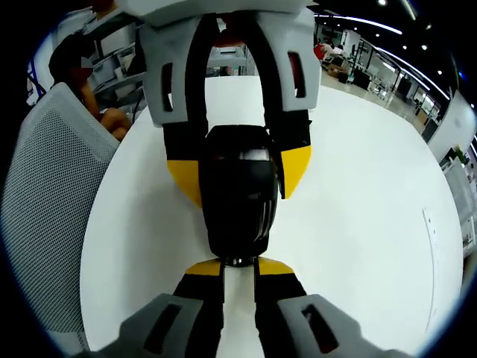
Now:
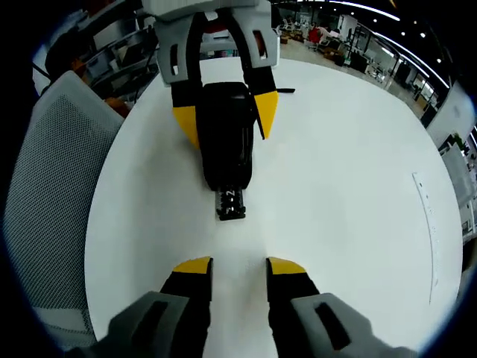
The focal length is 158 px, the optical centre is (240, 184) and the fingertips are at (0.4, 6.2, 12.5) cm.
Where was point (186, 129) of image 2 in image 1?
[186, 188]
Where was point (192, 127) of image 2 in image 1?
[194, 188]
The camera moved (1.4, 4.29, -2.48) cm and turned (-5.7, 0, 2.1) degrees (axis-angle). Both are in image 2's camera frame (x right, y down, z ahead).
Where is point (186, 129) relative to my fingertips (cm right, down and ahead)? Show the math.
Same point in image 1: (186, 188)
Lens distortion: too large to triangulate
Estimated depth: about 13.2 cm
Right of the camera: about -4.9 cm
Down from the camera: about -5.1 cm
From the fingertips = (right, down, depth) - fingertips = (-4.9, -5.1, 13.2) - (0.4, 6.2, 12.5) = (-5.3, -11.3, 0.7) cm
Between the fingers? no
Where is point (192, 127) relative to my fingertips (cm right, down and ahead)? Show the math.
Same point in image 1: (194, 188)
Lens distortion: too large to triangulate
Estimated depth: about 13.1 cm
Right of the camera: about -4.3 cm
Down from the camera: about -5.2 cm
From the fingertips = (right, down, depth) - fingertips = (-4.3, -5.2, 13.1) - (0.4, 6.2, 12.5) = (-4.7, -11.4, 0.6) cm
Between the fingers? no
